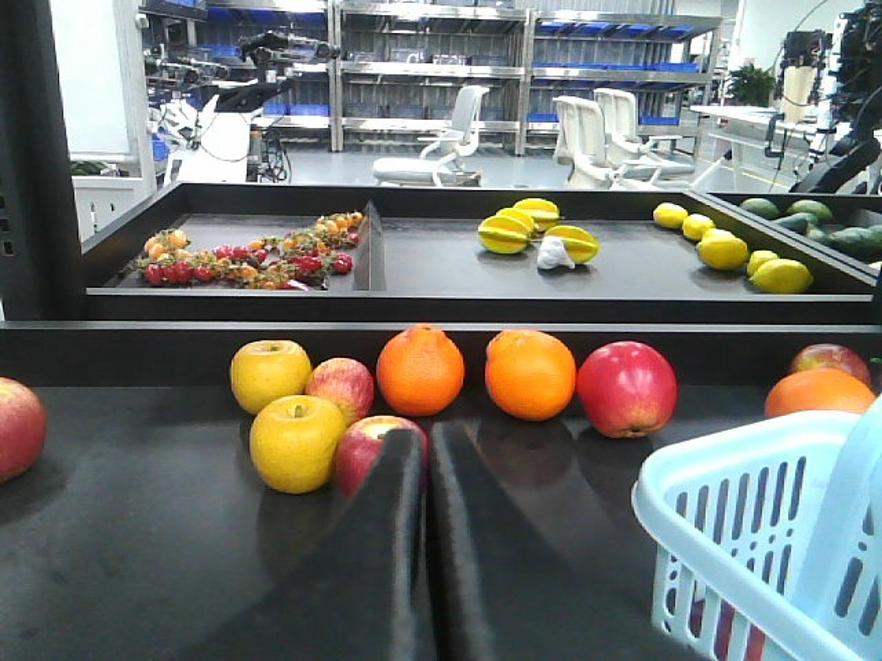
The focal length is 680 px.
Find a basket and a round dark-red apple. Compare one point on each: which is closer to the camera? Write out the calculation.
Basket: at (758, 510), depth ≈ 42.3 cm
Round dark-red apple: at (626, 382), depth ≈ 64.7 cm
Compare the depths: 42.3 < 64.7
Answer: basket
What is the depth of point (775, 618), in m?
0.280
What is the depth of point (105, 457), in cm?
61.9
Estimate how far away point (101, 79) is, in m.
1.304
